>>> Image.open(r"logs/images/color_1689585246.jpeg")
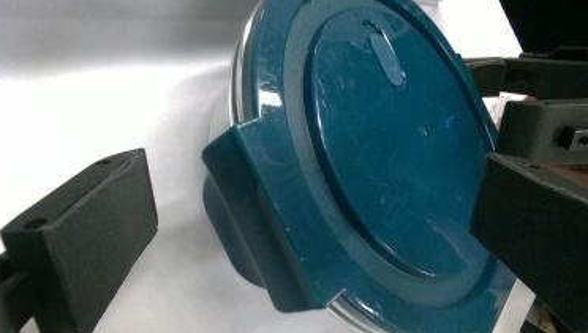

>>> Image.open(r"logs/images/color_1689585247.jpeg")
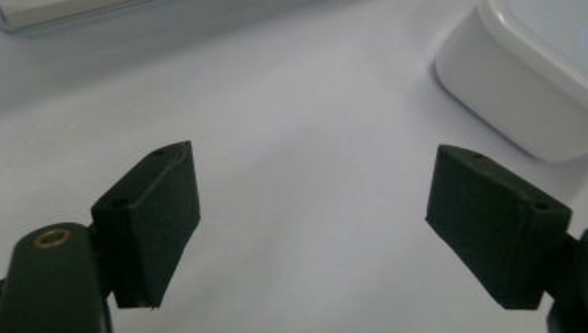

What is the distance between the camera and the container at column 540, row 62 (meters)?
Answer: 0.200 meters
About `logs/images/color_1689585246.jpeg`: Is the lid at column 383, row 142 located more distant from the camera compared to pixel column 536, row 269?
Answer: yes
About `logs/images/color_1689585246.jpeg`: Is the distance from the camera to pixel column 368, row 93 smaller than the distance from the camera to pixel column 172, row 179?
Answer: yes
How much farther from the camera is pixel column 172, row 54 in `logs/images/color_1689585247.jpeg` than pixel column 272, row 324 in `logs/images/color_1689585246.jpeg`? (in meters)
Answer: 0.057 meters
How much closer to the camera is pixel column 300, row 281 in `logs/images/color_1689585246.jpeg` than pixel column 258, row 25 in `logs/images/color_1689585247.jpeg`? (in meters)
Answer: 0.147 meters
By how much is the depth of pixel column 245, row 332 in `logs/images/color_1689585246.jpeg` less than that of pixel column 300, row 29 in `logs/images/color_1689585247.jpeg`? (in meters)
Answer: 0.103 meters
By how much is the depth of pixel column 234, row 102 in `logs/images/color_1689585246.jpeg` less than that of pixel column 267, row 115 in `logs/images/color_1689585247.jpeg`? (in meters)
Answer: 0.108 meters
